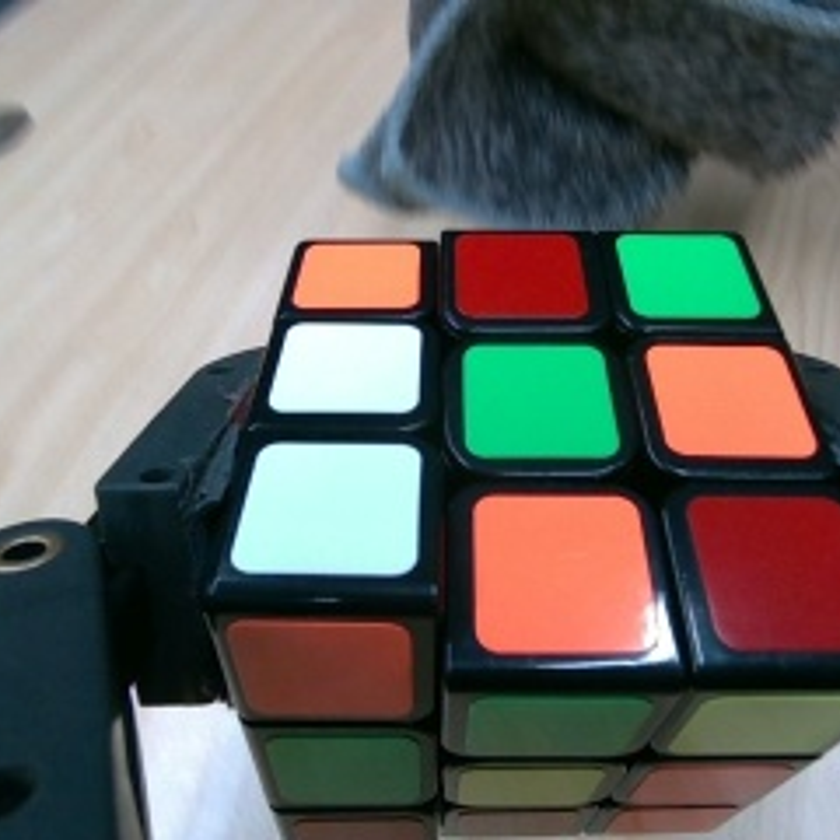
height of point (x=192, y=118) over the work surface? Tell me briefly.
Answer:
Measured up from the work surface, point (x=192, y=118) is at 0.0 centimetres.
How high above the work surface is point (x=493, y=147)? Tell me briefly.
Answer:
Measured up from the work surface, point (x=493, y=147) is at 5.4 centimetres.
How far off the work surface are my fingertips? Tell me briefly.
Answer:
The tool tip's height over the work surface is 9.6 centimetres.
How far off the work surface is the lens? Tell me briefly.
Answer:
The camera is 18.7 centimetres above the work surface.
